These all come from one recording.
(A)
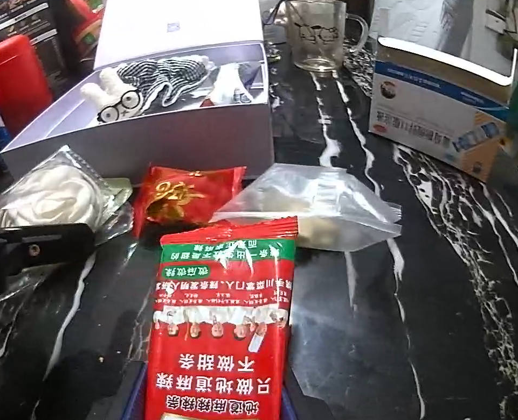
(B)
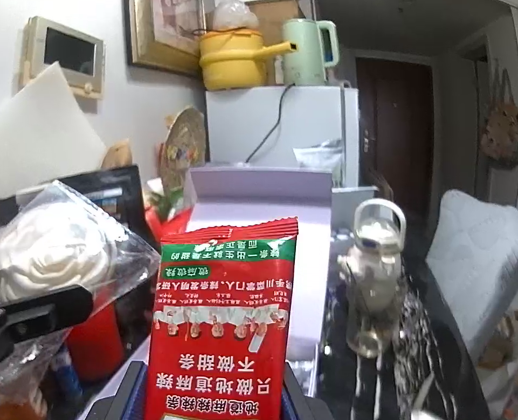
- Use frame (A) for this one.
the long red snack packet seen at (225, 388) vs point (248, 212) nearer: The long red snack packet seen at (225, 388)
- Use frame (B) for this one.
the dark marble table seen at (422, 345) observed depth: 464 mm
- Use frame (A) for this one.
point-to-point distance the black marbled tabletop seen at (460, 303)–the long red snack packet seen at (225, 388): 134 mm
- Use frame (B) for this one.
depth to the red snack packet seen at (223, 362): 100 mm
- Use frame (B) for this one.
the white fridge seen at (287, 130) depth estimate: 1071 mm
